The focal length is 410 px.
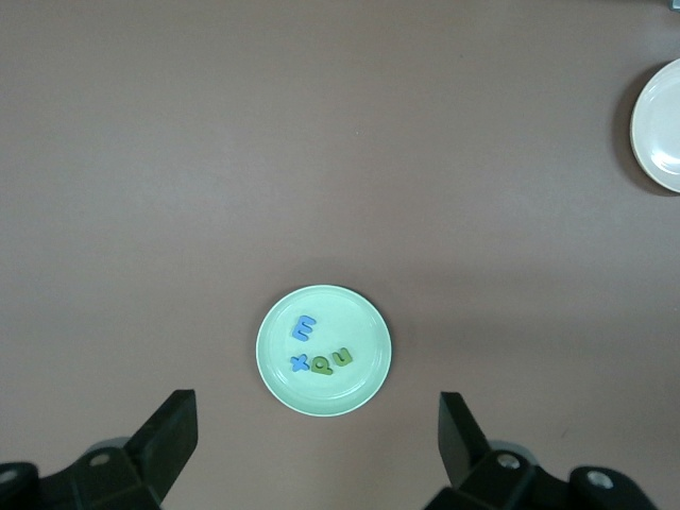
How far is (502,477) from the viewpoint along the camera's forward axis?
98 mm

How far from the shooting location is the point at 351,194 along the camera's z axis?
61.2 cm

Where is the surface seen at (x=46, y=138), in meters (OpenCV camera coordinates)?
(-0.437, -0.178, 0.600)

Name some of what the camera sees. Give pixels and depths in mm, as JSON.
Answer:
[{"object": "cream-white plate", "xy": [659, 126], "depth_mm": 596}, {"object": "green plate", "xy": [357, 387], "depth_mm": 627}]

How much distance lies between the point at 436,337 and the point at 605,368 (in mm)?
272

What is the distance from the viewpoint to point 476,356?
635 millimetres

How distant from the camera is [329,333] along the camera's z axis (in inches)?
24.63

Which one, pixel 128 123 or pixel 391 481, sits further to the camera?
pixel 391 481

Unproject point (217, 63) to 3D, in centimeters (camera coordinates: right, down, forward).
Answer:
(-18.3, -28.5, 59.3)

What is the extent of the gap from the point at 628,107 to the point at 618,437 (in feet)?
1.671

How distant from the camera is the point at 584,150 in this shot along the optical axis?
0.610 meters

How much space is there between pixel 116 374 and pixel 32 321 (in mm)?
150

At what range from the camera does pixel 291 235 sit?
0.617 metres

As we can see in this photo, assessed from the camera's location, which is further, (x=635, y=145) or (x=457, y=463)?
(x=635, y=145)

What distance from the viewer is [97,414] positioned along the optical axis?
0.638m

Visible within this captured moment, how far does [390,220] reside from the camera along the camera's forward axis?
616 mm

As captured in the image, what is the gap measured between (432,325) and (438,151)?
0.859 ft
